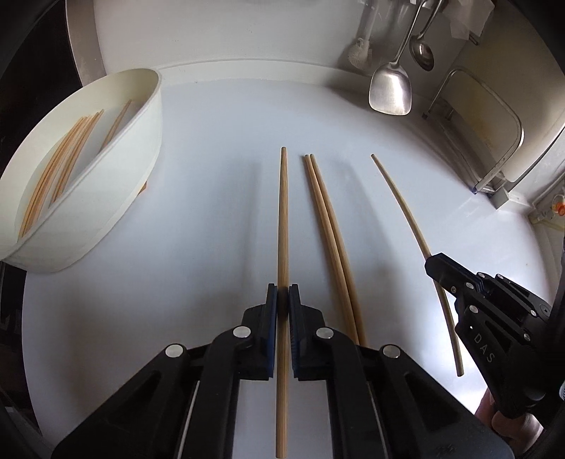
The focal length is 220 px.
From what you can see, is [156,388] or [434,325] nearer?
[156,388]

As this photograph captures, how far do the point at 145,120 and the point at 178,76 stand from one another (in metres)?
0.250

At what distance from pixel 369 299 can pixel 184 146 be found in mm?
243

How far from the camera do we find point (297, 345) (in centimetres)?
7.3

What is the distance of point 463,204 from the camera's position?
0.238 metres

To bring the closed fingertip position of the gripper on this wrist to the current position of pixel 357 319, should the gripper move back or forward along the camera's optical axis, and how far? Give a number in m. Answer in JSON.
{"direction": "forward", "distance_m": 0.020}

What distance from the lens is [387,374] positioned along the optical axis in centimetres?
5.3

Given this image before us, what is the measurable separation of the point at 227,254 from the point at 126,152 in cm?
11.5

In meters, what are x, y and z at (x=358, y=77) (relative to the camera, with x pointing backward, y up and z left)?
(-0.307, 0.296, -0.142)

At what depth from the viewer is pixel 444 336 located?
0.495 ft

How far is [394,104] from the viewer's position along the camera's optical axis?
0.924 feet

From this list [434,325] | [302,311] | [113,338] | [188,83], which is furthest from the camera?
[188,83]

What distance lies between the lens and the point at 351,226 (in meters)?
0.191

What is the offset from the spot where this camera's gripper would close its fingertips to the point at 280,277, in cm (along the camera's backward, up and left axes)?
(0.0, 0.9, 0.1)

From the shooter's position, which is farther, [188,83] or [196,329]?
[188,83]

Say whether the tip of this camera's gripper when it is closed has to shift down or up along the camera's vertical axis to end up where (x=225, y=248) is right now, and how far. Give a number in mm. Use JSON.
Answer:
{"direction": "up", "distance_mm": 25}

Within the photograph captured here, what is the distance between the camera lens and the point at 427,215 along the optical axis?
21.4 centimetres

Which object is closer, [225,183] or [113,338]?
[113,338]

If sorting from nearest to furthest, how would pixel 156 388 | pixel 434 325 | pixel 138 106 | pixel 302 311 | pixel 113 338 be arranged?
1. pixel 156 388
2. pixel 302 311
3. pixel 113 338
4. pixel 434 325
5. pixel 138 106

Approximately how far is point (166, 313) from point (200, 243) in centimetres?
6.2

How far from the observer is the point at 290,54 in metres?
0.278

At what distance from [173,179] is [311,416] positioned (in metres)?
0.238

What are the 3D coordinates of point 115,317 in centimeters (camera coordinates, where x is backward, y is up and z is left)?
(-12.6, -6.6, 13.3)

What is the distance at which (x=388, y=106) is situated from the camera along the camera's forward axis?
0.287 metres

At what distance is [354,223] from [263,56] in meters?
0.324

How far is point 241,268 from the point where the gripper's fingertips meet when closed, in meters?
0.045

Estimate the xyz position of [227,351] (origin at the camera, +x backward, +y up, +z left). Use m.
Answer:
(-0.064, -0.039, 0.019)
